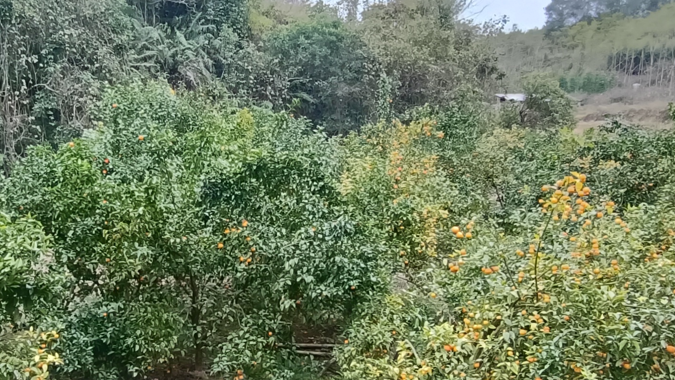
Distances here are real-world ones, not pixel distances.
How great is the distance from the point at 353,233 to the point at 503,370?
7.10 feet

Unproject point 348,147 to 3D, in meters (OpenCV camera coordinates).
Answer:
(0.09, -0.91, 14.20)

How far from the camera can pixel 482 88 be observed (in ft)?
83.2

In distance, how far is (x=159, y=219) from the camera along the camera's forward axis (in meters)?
5.23

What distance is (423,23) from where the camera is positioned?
23523 mm

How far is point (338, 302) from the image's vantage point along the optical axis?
5.80 m

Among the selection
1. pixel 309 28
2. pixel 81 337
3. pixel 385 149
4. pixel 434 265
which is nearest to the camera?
pixel 81 337

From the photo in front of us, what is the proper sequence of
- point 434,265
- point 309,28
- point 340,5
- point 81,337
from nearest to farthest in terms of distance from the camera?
point 81,337 < point 434,265 < point 309,28 < point 340,5

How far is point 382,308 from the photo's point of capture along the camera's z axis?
5.60m

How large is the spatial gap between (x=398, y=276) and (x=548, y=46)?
1152 inches

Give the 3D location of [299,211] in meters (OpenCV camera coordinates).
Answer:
(-0.42, 0.21, 5.88)

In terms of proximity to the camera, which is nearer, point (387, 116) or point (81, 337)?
point (81, 337)

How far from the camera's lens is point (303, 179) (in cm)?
607

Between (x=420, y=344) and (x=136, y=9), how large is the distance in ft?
53.7

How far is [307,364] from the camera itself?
21.2ft

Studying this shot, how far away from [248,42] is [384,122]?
5.34 meters

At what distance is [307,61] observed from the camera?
836 inches

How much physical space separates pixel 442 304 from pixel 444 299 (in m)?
0.10

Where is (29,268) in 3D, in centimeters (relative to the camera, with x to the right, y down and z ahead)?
(-205, 52, 373)

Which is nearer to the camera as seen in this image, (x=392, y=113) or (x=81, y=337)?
(x=81, y=337)

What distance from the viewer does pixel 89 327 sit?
17.1 ft

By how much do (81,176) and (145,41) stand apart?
42.2ft

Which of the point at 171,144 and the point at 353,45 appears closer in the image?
the point at 171,144
